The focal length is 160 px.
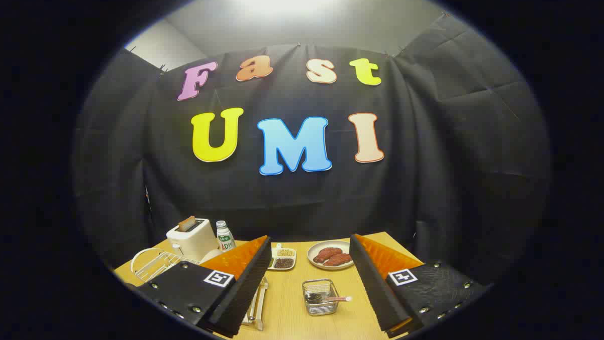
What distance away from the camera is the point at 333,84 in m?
0.768

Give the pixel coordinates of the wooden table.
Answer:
(289, 318)

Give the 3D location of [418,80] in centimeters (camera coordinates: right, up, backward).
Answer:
(69.9, 64.4, -66.6)

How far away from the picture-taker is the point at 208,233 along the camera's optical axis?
1.740ft

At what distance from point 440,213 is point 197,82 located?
1624mm

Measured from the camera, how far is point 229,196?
0.736 metres

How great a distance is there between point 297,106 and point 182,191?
2.600ft

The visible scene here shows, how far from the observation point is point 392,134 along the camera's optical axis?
2.522 feet

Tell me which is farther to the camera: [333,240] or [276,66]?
[276,66]

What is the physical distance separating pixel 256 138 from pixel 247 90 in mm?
311

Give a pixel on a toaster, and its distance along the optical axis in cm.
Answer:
[192,237], 42.1 cm

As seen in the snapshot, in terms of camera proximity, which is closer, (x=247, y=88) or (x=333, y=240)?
(x=333, y=240)

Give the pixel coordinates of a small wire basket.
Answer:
(320, 297)

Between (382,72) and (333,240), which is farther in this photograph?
(382,72)

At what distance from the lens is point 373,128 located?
0.777 meters

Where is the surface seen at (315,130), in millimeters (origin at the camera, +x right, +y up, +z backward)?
(61, 219, -762)

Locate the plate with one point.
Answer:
(212, 255)

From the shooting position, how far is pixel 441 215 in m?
0.611

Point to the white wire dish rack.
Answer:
(156, 263)

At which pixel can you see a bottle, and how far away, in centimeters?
(224,236), 48.3 centimeters

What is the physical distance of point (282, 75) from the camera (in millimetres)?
742

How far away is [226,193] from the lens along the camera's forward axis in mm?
734

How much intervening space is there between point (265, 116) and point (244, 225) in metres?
0.617
